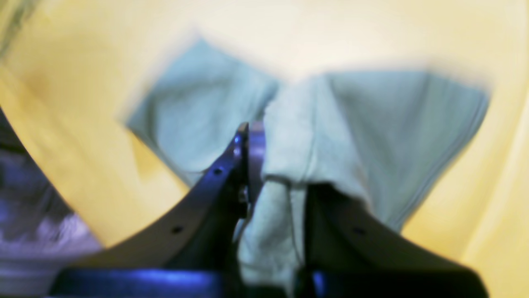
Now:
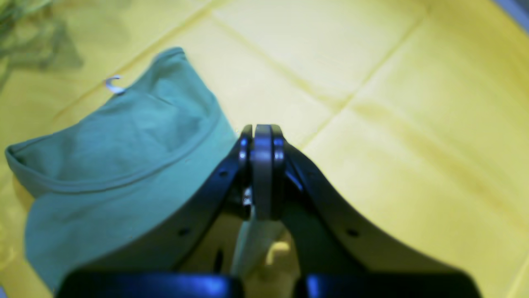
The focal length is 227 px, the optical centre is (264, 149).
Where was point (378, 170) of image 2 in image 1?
[368, 55]
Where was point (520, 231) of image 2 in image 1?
[508, 73]
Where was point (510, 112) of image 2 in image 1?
out of view
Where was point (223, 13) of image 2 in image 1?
out of view
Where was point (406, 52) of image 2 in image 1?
out of view
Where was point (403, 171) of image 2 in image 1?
[390, 50]
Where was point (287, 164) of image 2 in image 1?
on the gripper
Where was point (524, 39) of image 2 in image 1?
out of view
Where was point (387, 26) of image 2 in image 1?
out of view
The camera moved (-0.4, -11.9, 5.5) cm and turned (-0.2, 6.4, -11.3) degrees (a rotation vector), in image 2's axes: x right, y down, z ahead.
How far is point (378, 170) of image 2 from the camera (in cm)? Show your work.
In image 1: (368, 55)
Lens distortion: small
Corrected for the turn = (368, 55) rotated by (0.2, -6.4, 11.3) degrees = (354, 77)
Disparity in y = 77 − 170 = -93 px
Pixels from centre = 77 − 149 = -72 px
Depth = (focal length × move down − pixels from centre × move ahead) / disparity = (227 × (-11.9) − (-72) × 5.5) / (-93) = (-2701.3 − (-396)) / (-93) = -2305.3 / (-93) = 24.8 cm
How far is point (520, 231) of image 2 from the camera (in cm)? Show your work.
In image 1: (508, 73)
Lens distortion: too large to triangulate
Estimated depth ≈ 22.7 cm
